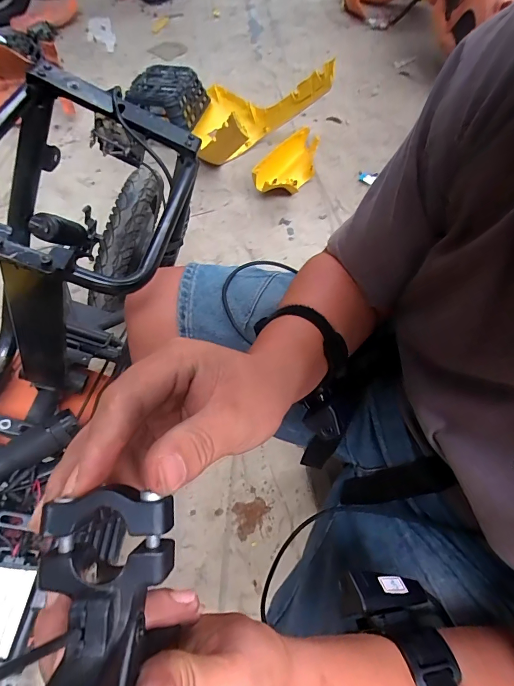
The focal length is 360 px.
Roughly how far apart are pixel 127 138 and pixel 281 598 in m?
0.622

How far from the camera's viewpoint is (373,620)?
279 mm

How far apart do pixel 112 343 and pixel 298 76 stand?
1.754 m

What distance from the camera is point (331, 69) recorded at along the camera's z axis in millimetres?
1097

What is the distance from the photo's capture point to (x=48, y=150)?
0.505 meters

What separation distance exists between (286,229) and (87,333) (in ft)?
2.530

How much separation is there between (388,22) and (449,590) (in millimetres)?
2487

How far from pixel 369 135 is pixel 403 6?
3.774 feet

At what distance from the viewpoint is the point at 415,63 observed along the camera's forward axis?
1676mm

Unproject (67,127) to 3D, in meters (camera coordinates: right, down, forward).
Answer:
(-0.716, -0.811, 1.375)

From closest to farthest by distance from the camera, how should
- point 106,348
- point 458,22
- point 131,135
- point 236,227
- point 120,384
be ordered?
point 120,384
point 131,135
point 106,348
point 236,227
point 458,22

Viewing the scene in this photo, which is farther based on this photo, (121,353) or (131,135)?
(121,353)

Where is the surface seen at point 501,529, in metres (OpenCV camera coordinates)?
(0.164, 0.124, 0.244)

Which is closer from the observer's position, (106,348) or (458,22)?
(106,348)

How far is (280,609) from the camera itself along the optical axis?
1.417 feet

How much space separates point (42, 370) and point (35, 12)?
2133 mm

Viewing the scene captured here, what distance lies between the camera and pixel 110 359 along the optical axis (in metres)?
0.661

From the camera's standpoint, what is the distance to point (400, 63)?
1690 millimetres

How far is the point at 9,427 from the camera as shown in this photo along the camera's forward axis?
1.836ft

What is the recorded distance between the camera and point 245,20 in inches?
78.63

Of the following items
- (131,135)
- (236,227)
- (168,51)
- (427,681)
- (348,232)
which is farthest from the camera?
(168,51)

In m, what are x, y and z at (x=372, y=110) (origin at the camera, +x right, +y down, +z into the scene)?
(0.480, -0.968, 1.519)

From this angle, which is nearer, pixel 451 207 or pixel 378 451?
pixel 451 207
